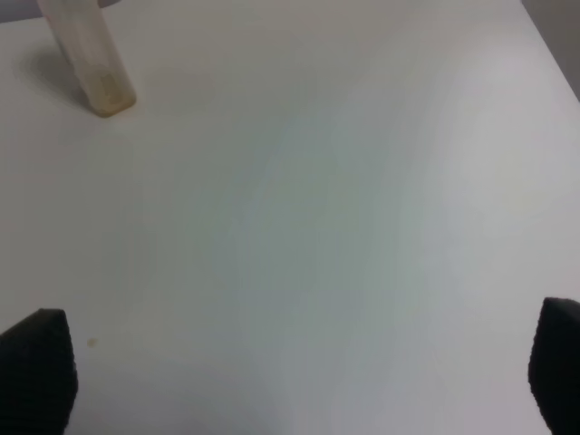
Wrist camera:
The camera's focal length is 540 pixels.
* **the point at (276, 36) distance from viewpoint (cm):** 56
* **camera range to the point at (308, 180) (cm):** 44
* **nearest to cam (the point at (487, 270)|the point at (433, 138)):** point at (487, 270)
* **the point at (146, 257) depth estimate (cm):** 40
* **camera-to-point at (280, 362) distance (cm):** 34
* **distance from camera to the point at (507, 347) (cm):** 34
